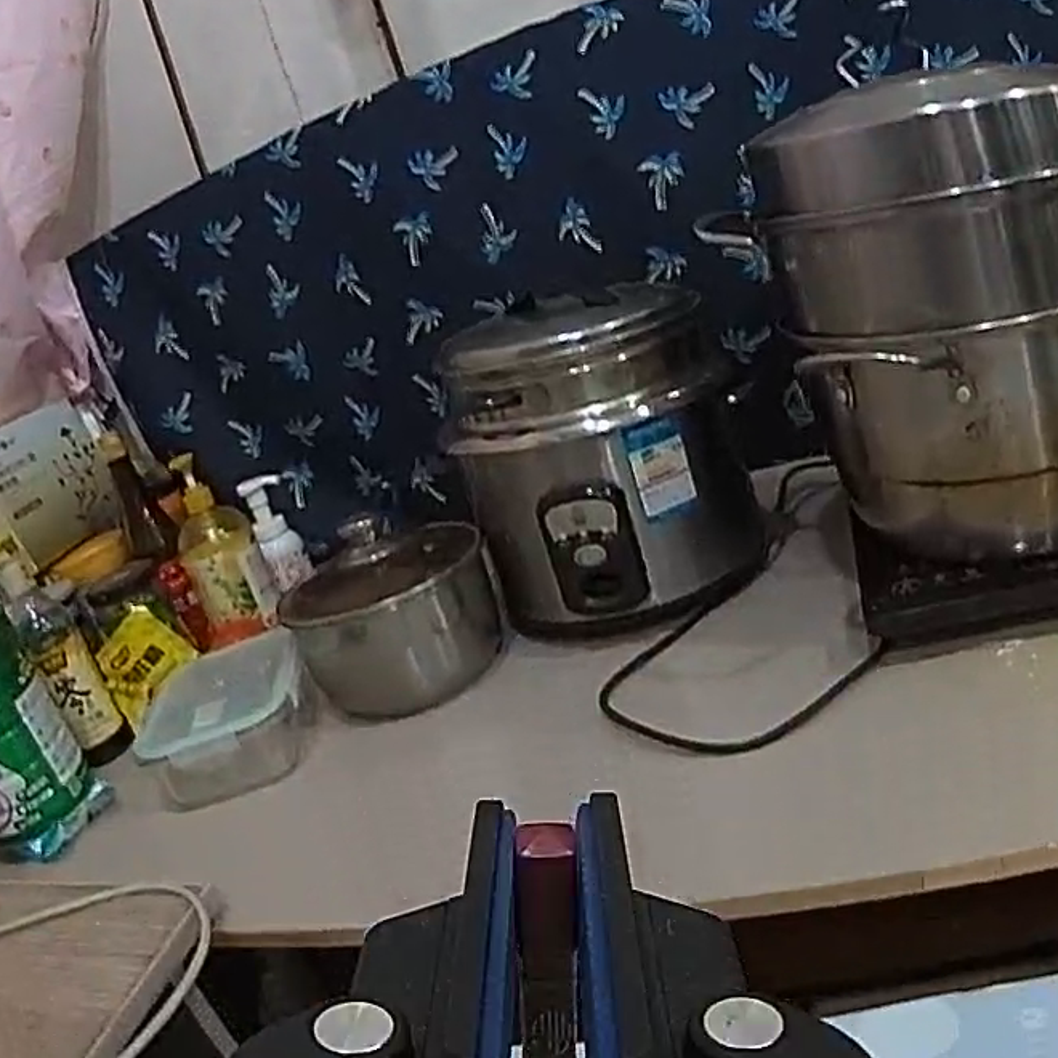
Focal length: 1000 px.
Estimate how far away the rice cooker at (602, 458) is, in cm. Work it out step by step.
Actual span: about 21.9 cm
Edge pixels: (466, 485), (730, 434)
Span in the image = sqrt((730 - 466)^2 + (485 - 434)^2) = 269 px
Distance = focal length * actual span / span in the image = 1000 * 21.9 / 269 = 81.4 cm
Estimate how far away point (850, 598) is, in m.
0.766
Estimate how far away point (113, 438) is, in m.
0.995
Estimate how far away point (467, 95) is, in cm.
90.7
